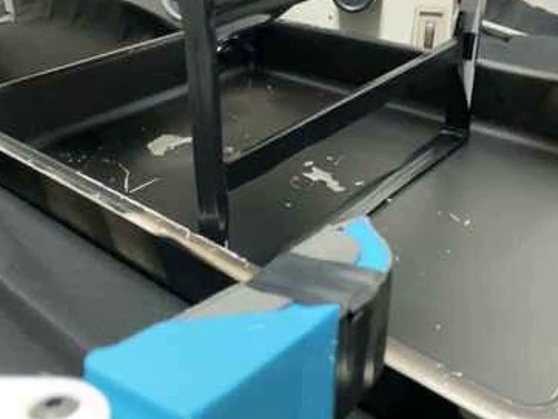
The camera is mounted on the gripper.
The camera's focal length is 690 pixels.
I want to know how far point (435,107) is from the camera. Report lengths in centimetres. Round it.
46
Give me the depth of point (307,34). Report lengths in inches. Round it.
20
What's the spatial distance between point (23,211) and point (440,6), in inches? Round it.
14
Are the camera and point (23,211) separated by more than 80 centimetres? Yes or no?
no
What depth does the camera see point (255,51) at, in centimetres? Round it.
55
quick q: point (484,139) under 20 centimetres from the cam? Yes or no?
no
